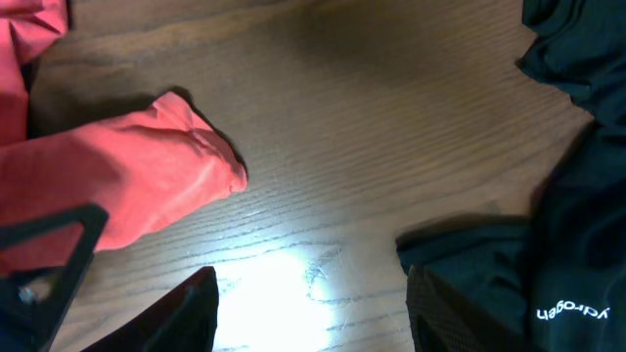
| gripper advance needed to reach the black garment at [555, 270] (centimeters) | 11.6 |
| the black garment at [555, 270] sideways distance from gripper (centimeters; count right as positive) | 18.5 |
